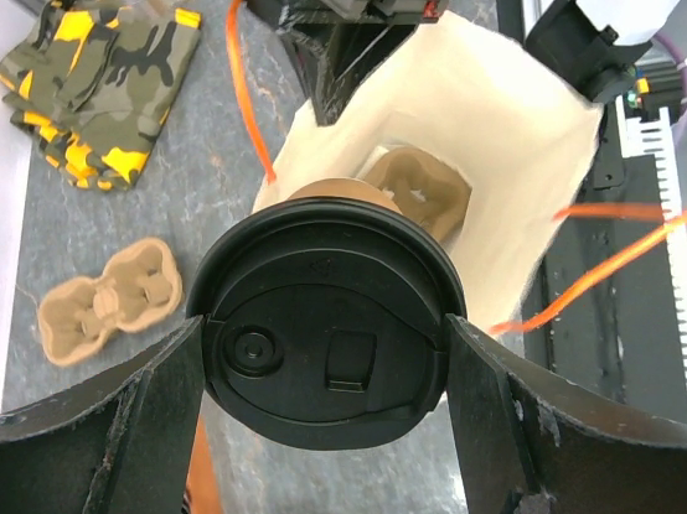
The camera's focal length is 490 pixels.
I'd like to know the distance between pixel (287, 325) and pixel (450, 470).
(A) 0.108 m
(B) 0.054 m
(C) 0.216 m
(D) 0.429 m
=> D
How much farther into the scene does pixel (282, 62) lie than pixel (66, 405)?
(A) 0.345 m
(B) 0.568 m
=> B
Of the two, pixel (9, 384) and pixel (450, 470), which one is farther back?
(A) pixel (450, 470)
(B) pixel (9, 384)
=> B
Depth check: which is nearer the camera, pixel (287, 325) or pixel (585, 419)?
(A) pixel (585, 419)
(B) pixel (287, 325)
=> A
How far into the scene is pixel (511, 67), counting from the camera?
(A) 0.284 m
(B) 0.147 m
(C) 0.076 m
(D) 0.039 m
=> A
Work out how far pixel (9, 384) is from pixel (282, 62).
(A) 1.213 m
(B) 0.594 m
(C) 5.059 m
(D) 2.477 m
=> B
